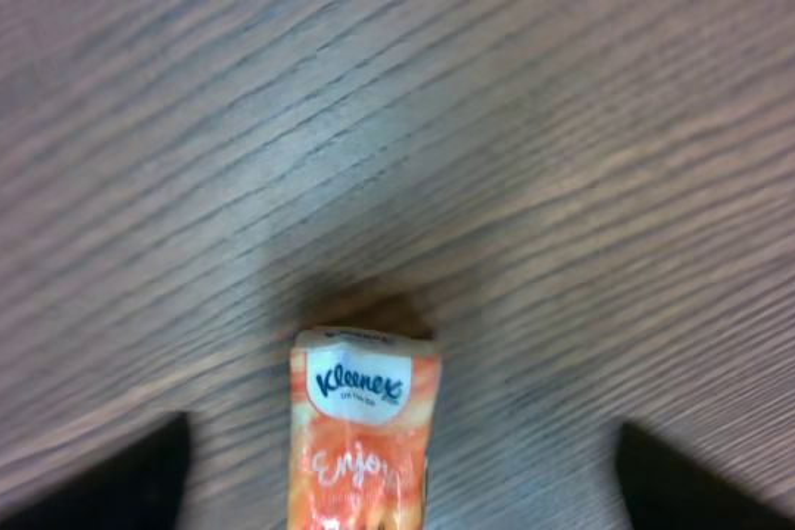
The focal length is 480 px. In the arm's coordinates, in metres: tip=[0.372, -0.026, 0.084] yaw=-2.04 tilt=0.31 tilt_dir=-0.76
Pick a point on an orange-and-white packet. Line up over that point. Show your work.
Orange-and-white packet: pixel (362, 373)
Going straight down, the gripper lands at: (388, 340)
Gap right in the image ≈ -0.008 m
Gap up in the image ≈ -0.010 m
Image right, in the arm's axes = (cos(yaw), sin(yaw)) = (cos(-2.04), sin(-2.04)) = (-0.452, -0.892)
Image up, in the arm's axes = (-sin(yaw), cos(yaw)) = (0.892, -0.452)
Move = gap right × image right + gap up × image up = -0.008 × (-0.452, -0.892) + (-0.010) × (0.892, -0.452) = (-0.005, 0.012) m
Goal = tip + move = (0.372, -0.026) + (-0.005, 0.012) = (0.367, -0.014) m
Length of the move = √((-0.005)² + 0.012²) = 0.013 m
Lined up before the move (within 0.02 m)? 0.013 < 0.02, so yes
